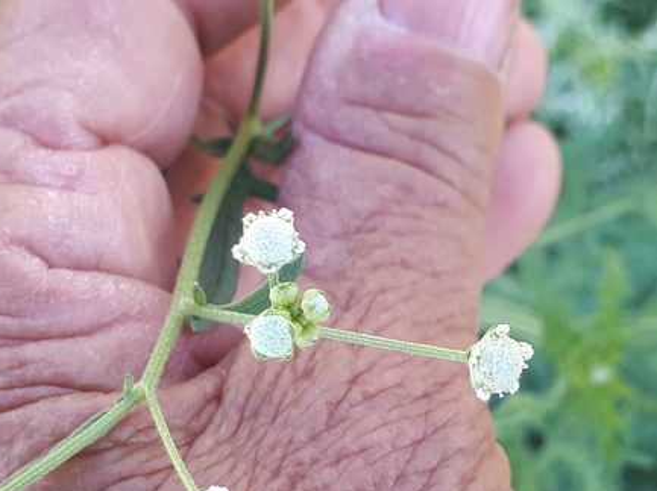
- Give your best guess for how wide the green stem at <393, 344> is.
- 0.001 m.
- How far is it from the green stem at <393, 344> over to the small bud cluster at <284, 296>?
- 0.010 m.
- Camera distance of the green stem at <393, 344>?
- 0.101 m.
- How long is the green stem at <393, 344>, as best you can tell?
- 0.012 m.
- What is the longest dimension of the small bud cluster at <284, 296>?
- 0.012 m.
